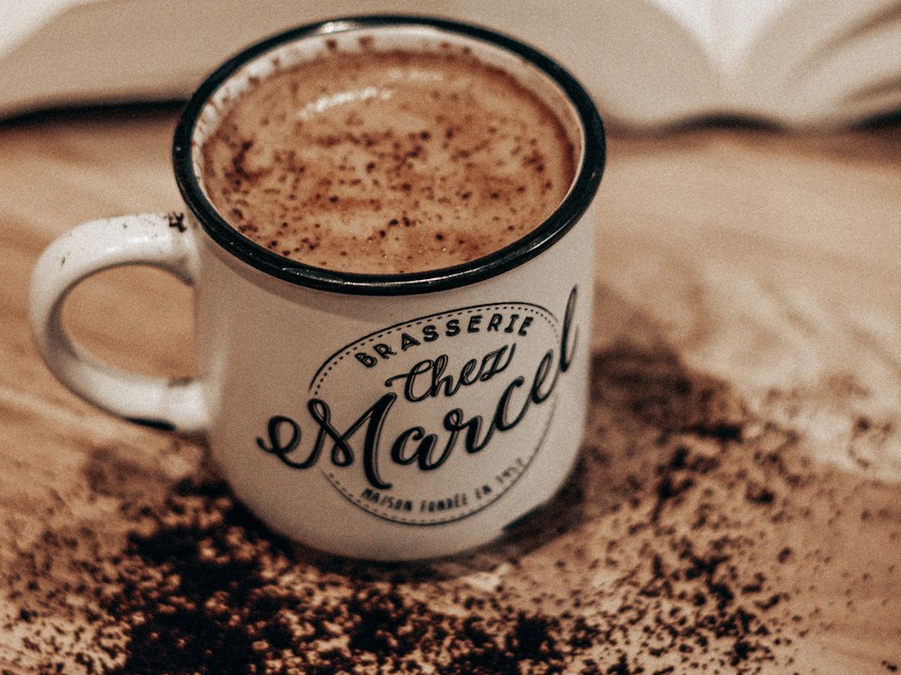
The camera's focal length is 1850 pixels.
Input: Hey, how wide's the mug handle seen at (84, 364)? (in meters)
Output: Around 0.030 meters across.
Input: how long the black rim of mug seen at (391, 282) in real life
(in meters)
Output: I'd say 0.072 meters.
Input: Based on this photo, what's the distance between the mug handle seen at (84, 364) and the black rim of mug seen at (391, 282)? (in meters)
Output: Around 0.072 meters, point to point.
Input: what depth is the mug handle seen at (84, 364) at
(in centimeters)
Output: The camera is 34.1 centimeters from the mug handle seen at (84, 364).
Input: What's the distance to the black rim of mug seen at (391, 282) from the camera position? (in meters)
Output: I'd say 0.300 meters.
